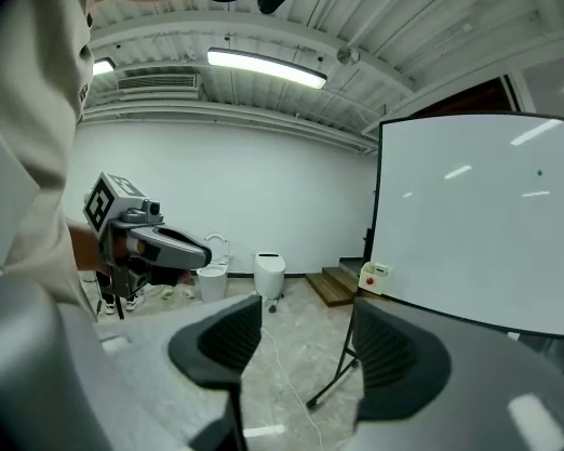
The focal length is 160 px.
* **the spot at x=451, y=272 depth estimate:** 44 centimetres
* **depth to the spot at x=294, y=127:** 227 centimetres
* **the spot at x=290, y=153 farther than the spot at x=178, y=236 by:** 241 centimetres
* **true distance the spot at x=178, y=236 to the spot at x=451, y=272:** 86 centimetres
* **camera depth of the spot at x=227, y=217:** 255 centimetres
* **the spot at x=290, y=153 distance from the spot at x=426, y=113:** 218 centimetres
* **the spot at x=330, y=272 distance to camera:** 277 centimetres
